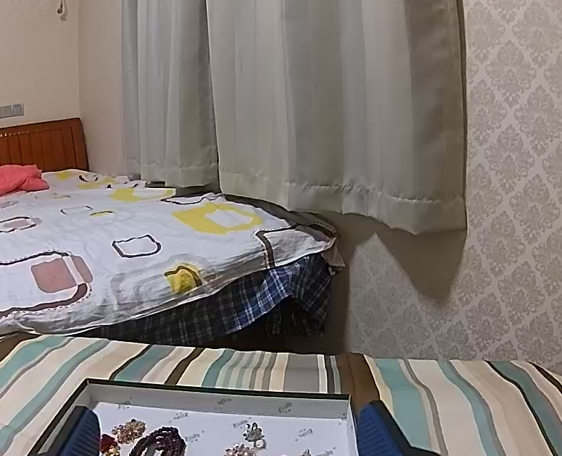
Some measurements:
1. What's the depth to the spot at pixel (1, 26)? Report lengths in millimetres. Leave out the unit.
2219
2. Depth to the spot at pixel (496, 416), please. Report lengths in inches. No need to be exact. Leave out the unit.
19
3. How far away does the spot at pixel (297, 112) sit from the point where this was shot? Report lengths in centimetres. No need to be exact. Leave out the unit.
110
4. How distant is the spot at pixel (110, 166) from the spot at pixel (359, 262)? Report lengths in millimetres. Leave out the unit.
1885
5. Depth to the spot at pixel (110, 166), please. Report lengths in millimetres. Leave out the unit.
2517
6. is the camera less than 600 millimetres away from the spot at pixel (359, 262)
No.
